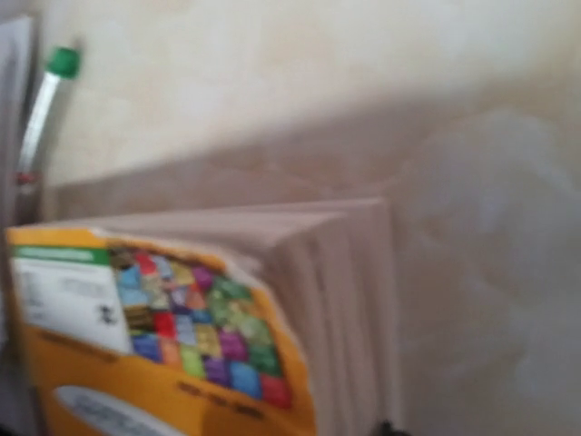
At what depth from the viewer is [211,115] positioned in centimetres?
11.3

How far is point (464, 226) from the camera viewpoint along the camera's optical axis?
0.277 ft

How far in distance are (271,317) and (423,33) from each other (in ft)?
0.196

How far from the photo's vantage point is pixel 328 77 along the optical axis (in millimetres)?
95

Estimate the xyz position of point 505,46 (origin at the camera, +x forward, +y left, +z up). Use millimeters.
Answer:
(76, -39, 31)

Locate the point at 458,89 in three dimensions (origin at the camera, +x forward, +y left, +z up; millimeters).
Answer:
(81, -32, 24)

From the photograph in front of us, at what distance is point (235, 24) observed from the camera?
106mm

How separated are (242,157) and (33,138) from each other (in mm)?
100

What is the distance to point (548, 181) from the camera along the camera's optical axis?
7.5cm

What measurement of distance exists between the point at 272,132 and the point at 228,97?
16 mm

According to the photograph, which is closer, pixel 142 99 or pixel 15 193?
pixel 142 99

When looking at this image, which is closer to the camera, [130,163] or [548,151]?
[548,151]

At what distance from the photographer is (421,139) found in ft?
0.284

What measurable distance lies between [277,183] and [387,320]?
0.127 feet

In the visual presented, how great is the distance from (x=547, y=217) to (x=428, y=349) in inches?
1.41

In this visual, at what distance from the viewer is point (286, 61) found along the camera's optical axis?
100 mm

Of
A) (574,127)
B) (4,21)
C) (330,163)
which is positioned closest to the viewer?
(574,127)

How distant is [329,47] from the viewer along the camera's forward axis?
0.094m

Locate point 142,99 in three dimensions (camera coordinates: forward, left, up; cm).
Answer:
(12.6, 4.1, 3.4)

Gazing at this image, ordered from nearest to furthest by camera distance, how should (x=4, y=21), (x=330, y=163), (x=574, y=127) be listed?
(x=574, y=127)
(x=330, y=163)
(x=4, y=21)

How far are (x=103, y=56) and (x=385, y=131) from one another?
3.67 inches

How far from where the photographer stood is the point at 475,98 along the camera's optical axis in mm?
80

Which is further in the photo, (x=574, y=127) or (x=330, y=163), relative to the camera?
(x=330, y=163)
